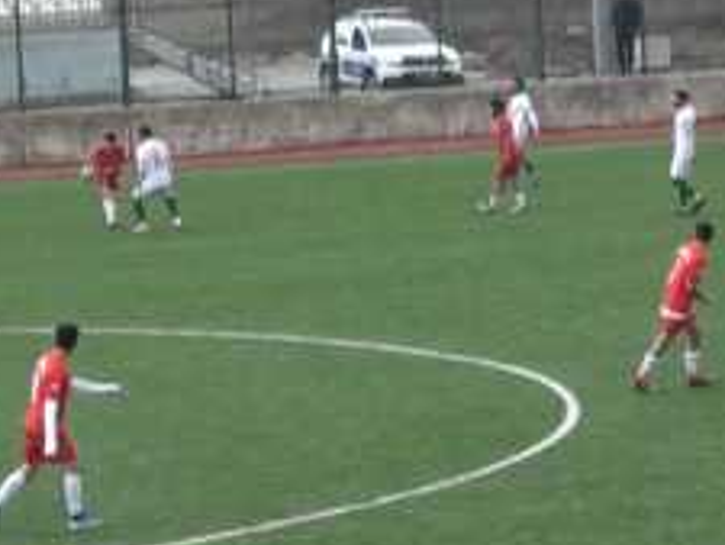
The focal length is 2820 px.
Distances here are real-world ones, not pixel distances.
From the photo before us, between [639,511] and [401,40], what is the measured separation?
37.1m

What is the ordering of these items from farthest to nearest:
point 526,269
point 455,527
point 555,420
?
point 526,269 > point 555,420 > point 455,527

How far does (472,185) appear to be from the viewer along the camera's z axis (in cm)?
4089

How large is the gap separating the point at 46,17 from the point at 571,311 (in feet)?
90.9

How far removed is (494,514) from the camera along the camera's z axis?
18899mm

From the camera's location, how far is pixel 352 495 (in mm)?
19814

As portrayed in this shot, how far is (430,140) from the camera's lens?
48.2m

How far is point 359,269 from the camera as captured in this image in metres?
32.4

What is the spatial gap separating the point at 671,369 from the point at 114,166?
14.4 m

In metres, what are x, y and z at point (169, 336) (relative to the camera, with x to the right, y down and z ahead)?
(-1.91, 0.64, 27.78)

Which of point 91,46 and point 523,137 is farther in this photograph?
point 91,46

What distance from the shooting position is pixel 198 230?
122 feet

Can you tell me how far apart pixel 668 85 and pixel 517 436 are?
27.7m

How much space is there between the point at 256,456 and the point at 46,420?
292cm

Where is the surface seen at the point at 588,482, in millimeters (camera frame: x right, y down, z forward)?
(1558, 1448, 19731)

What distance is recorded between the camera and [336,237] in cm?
3571

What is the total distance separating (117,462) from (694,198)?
16.6 meters

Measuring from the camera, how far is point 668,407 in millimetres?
22474

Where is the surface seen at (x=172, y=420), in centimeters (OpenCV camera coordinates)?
(-156, 122, 2321)

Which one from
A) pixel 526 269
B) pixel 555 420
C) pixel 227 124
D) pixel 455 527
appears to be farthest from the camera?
pixel 227 124

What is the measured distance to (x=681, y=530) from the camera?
18073 millimetres

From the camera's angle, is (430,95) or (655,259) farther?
(430,95)

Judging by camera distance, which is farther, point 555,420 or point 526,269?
point 526,269
